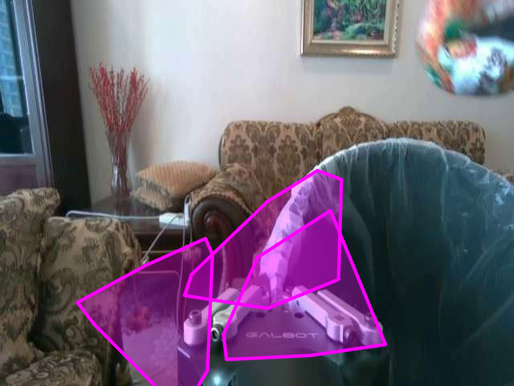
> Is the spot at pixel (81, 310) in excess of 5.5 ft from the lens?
no
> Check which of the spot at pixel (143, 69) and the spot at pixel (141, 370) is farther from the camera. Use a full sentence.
Of the pair the spot at pixel (143, 69) and the spot at pixel (141, 370), the one farther out is the spot at pixel (143, 69).
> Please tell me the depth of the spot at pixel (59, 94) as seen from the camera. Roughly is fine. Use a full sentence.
The spot at pixel (59, 94) appears at a camera distance of 6 ft.
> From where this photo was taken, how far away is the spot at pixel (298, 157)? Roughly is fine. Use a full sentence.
The range from the camera to the spot at pixel (298, 157) is 6 ft.
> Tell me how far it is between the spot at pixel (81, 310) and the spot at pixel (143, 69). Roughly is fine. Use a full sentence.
Measured in 3D, the distance from the spot at pixel (81, 310) to the spot at pixel (143, 69) is 6 ft.
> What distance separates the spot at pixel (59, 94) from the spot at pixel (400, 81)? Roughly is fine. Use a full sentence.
The spot at pixel (400, 81) lies at a distance from the spot at pixel (59, 94) of about 9 ft.
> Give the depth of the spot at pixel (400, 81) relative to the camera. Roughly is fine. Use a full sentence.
Looking through the camera, the spot at pixel (400, 81) is about 7 ft away.
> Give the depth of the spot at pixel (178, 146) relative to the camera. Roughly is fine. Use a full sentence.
The spot at pixel (178, 146) is at a depth of 7 ft.
